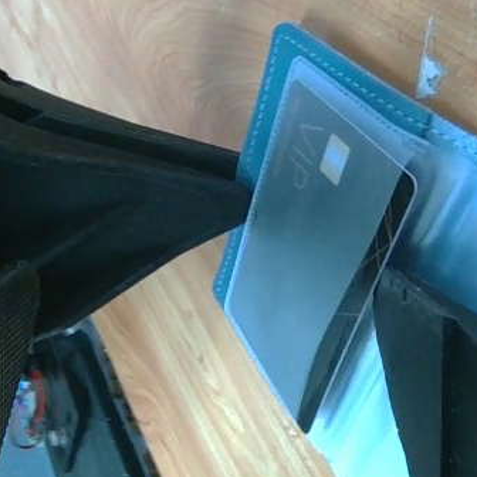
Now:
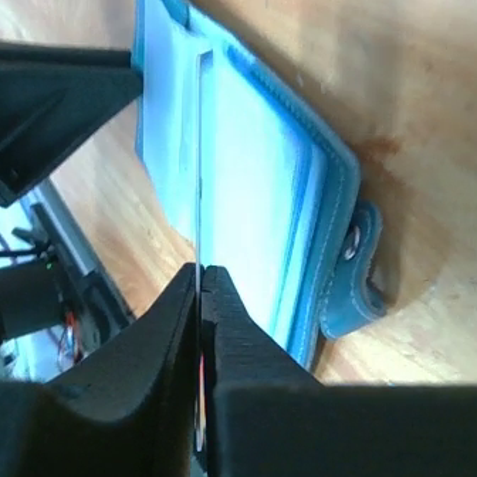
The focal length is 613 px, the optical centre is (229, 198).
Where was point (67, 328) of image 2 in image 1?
[31, 385]
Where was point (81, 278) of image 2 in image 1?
[63, 338]
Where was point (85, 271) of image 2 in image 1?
[70, 331]
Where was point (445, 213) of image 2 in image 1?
out of view
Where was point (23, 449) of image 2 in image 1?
on the gripper
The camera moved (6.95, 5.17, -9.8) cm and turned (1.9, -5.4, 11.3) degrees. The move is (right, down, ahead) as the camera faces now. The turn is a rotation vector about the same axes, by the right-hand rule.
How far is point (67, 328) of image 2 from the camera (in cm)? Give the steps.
Match in image 1: (31, 385)
Lens distortion: small
Corrected for the turn = (31, 385) rotated by (-1.9, 5.4, -11.3) degrees = (132, 432)
Shift in y = 432 − 328 = 104 px
Pixels from centre = 432 − 198 = 234 px
Depth = (focal length × move down − pixels from centre × move ahead) / shift = (613 × 5.17 − 234 × (-9.8)) / 104 = (3169.21 − (-2293.2)) / 104 = 5462.41 / 104 = 52.5 cm
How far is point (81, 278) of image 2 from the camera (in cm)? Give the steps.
Match in image 1: (63, 338)
Lens distortion: small
Corrected for the turn = (63, 338) rotated by (-1.9, 5.4, -11.3) degrees = (154, 381)
Shift in y = 381 − 278 = 103 px
Pixels from centre = 381 − 198 = 183 px
Depth = (focal length × move down − pixels from centre × move ahead) / shift = (613 × 5.17 − 183 × (-9.8)) / 103 = (3169.21 − (-1793.4)) / 103 = 4962.61 / 103 = 48.2 cm
